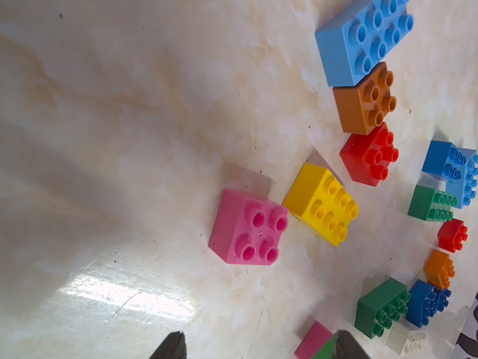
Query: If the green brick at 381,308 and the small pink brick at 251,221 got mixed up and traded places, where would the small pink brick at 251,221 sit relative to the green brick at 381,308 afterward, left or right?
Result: right
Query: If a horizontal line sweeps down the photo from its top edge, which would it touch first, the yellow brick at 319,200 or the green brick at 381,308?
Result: the yellow brick
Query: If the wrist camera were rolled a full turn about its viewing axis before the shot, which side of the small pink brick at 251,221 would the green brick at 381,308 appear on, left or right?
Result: right
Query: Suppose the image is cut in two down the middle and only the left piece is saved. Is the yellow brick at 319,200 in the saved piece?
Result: no
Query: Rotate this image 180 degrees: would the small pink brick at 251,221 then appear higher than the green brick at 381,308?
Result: no
